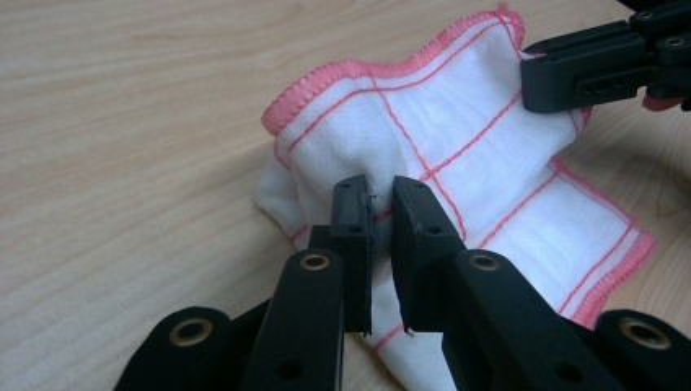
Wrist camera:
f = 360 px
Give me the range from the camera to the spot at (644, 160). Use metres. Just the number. 0.207
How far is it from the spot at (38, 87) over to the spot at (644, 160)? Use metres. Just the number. 0.312
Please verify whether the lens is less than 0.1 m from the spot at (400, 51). No.
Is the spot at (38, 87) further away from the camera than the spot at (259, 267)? Yes.
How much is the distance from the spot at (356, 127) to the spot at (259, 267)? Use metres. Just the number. 0.061
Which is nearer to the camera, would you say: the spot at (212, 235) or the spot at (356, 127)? spot at (356, 127)
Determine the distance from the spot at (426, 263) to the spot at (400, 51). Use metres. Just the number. 0.175
